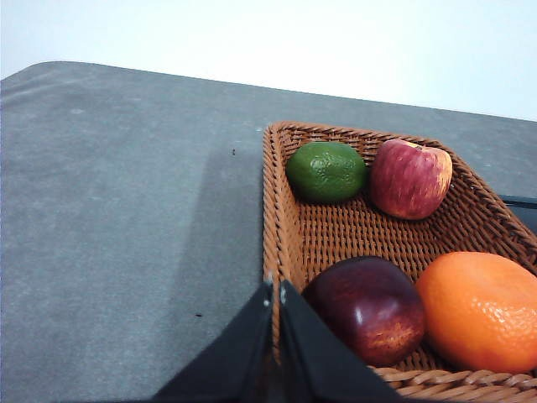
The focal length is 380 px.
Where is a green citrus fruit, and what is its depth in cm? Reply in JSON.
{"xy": [326, 172], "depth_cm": 34.3}
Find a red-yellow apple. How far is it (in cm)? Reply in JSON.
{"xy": [410, 178], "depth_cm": 33.1}
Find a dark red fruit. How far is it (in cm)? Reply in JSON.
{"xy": [369, 308], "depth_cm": 19.4}
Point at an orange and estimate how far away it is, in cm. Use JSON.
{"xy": [482, 310], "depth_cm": 20.6}
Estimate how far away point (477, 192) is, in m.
0.335
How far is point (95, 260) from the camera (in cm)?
28.5
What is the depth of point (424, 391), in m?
0.162
